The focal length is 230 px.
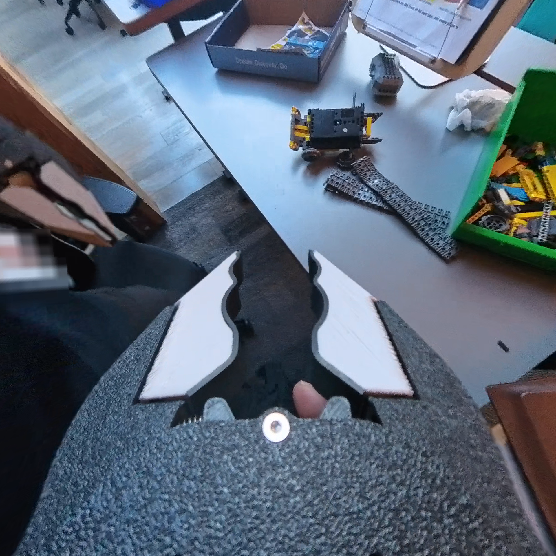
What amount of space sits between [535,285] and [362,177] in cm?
33.3

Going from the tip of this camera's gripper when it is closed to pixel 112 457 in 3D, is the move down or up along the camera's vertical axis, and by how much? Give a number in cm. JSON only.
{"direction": "down", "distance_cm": 5.2}

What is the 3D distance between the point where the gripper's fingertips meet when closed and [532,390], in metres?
0.322

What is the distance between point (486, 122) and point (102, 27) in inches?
144.13

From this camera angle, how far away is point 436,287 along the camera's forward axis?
0.387 m

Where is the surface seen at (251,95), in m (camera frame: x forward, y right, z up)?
(0.618, -0.070, 0.482)

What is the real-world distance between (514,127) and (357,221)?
0.344 meters

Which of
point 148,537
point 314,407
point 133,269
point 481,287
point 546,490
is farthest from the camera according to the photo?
point 133,269

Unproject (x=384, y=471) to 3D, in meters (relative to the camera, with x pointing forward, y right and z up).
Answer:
(0.045, 0.021, -0.037)

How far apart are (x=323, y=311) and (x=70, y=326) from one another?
14.26 inches

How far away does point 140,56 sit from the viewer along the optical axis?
81.46 inches

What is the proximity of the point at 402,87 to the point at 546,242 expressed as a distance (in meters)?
0.455

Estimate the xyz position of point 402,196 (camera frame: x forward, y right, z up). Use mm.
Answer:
(436, 232, 152)

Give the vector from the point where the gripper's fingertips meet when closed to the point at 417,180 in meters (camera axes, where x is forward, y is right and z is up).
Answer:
(0.306, 0.275, 0.177)

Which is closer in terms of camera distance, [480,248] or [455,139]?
[480,248]

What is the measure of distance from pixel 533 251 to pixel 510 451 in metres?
0.266

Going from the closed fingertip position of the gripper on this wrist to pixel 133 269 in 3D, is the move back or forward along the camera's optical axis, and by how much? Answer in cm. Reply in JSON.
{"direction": "forward", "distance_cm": 55.7}

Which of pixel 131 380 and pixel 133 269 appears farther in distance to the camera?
pixel 133 269

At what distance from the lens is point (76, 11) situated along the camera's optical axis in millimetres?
2489

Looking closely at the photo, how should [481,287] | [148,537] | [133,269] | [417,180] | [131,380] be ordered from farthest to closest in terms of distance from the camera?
[133,269] → [417,180] → [481,287] → [131,380] → [148,537]

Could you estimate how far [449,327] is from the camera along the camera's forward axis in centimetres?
36.4

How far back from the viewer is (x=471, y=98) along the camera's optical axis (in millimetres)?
464

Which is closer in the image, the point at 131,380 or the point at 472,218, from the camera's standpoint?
the point at 131,380

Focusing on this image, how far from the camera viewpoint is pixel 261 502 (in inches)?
1.63

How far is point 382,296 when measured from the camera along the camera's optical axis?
39.5cm

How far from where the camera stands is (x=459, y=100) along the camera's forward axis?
18.60 inches

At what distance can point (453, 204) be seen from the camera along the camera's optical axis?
43.1 cm
